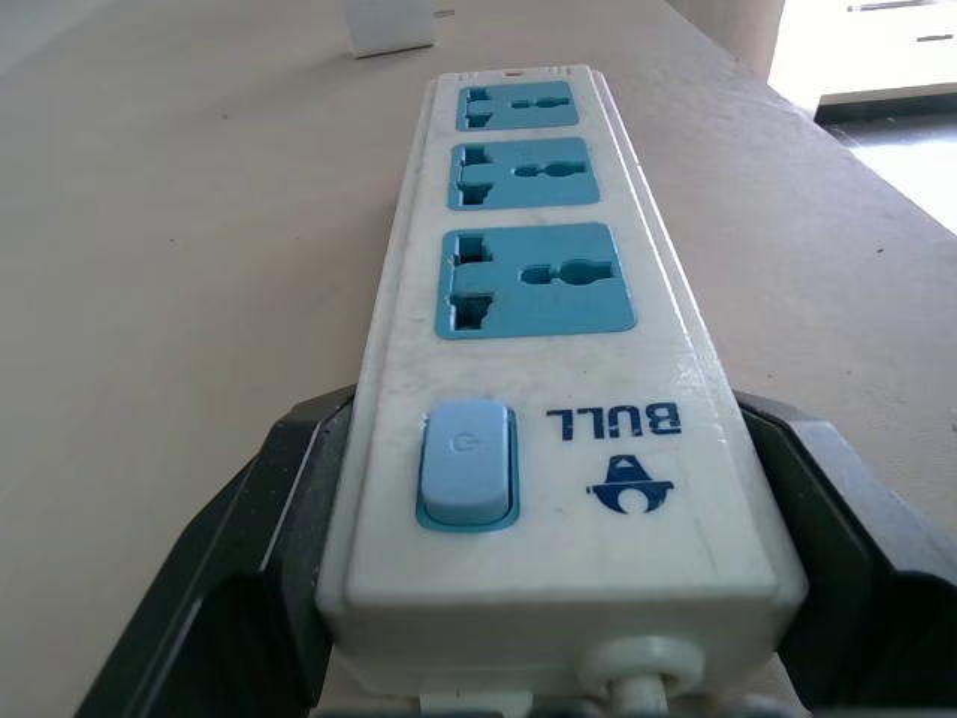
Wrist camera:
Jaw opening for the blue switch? About 13 millimetres, judging by the image.
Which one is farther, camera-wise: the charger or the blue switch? The charger is the farther one.
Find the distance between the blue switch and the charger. Straight line: 298 millimetres.
